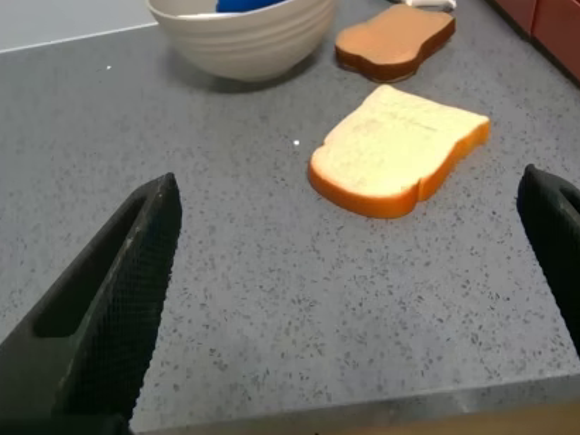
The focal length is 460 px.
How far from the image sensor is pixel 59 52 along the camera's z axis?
2.101ft

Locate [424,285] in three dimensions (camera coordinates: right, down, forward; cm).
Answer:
(8.7, 4.4, 29.2)

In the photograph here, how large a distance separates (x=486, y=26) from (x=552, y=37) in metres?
0.094

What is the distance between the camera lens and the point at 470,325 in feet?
0.882

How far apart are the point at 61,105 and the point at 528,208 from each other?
1.805 feet

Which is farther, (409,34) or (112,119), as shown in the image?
(112,119)

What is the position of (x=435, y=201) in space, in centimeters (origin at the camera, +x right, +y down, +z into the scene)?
(11.0, -1.2, 33.8)

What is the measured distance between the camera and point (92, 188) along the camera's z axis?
0.421 m

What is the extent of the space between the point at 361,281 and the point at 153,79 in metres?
0.377

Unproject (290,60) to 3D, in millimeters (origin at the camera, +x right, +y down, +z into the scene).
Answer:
(0, -159, 457)

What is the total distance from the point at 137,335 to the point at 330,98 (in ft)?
1.299

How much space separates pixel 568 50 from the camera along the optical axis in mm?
400

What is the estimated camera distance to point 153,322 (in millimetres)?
100

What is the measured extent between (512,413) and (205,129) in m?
0.351

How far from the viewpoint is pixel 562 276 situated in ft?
0.321

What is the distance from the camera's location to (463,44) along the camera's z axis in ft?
1.569

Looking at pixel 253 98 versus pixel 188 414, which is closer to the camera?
pixel 188 414

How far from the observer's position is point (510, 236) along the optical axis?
0.306 metres

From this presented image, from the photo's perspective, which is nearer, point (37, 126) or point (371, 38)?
point (371, 38)

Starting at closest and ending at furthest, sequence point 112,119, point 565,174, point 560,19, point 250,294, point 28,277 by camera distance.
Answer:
point 250,294, point 565,174, point 28,277, point 560,19, point 112,119

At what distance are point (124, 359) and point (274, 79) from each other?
44.6 centimetres

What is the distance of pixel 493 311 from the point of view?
0.894 ft

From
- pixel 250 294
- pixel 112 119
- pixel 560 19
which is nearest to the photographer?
pixel 250 294
